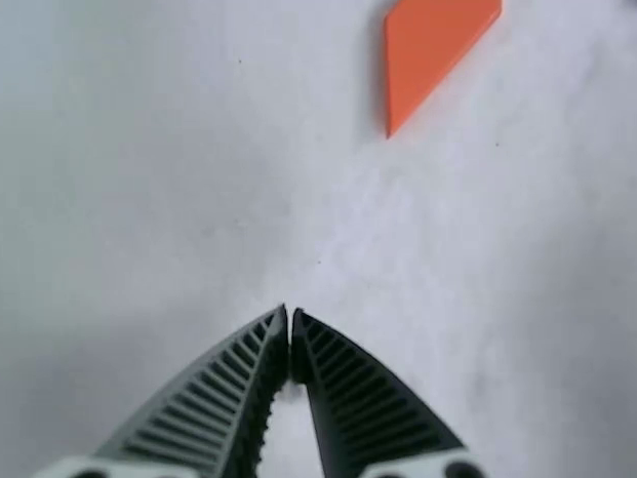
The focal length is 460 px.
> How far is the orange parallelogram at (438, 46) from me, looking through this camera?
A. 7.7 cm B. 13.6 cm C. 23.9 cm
B.
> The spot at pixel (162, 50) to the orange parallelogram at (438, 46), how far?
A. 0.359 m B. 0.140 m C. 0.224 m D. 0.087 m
D.
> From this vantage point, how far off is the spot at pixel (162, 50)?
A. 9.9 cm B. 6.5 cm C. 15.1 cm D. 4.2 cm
C.
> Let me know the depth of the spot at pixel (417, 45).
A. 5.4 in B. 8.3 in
A.
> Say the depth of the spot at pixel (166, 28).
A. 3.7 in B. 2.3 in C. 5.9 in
C.
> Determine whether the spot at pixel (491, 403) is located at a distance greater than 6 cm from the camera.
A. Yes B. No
A.
